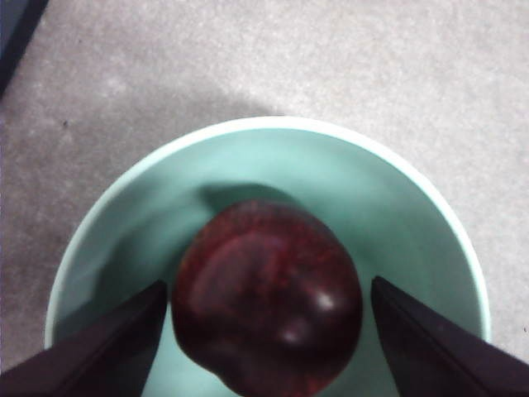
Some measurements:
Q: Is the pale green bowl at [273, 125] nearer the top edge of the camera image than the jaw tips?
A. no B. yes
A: B
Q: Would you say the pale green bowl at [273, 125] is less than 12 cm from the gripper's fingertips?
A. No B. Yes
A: B
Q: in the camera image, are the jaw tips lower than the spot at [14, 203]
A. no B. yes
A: B
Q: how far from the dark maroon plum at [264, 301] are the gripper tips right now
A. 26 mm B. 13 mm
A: A
